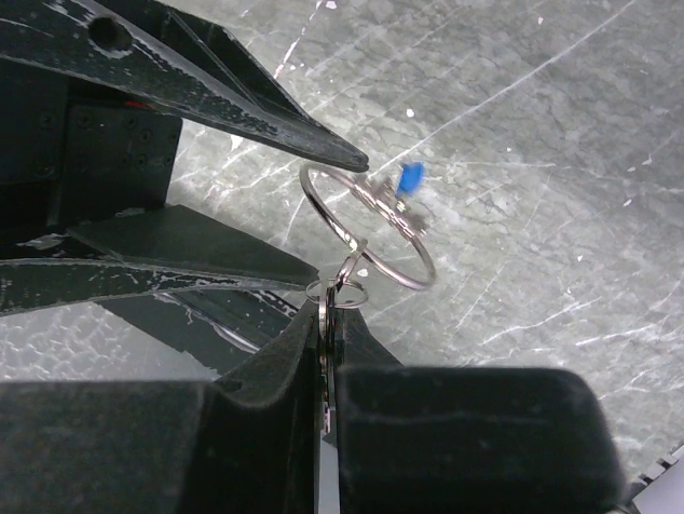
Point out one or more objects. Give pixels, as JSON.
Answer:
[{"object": "small ring", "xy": [340, 281]}, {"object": "keyring", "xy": [370, 230]}]

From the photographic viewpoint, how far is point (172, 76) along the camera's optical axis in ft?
0.361

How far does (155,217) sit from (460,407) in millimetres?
154

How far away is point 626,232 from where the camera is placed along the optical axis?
1.334ft

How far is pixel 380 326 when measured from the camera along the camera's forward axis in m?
0.449

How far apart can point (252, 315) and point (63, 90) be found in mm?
344

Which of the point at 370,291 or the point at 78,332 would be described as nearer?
the point at 370,291

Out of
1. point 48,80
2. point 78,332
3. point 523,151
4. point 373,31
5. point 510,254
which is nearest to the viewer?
point 48,80

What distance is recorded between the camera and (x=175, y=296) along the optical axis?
0.443 m

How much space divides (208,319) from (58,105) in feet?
1.138

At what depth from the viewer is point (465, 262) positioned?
424 mm

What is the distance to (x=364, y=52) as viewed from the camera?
14.39 inches

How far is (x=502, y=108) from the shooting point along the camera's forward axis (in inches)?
14.77

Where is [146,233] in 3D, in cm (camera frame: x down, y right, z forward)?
(-0.8, -6.9, 15.1)

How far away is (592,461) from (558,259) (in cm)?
43.0

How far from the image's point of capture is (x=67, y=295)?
12.9 cm

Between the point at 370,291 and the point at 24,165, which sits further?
the point at 370,291

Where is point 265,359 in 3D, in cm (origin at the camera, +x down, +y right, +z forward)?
(2.2, -1.6, 9.1)
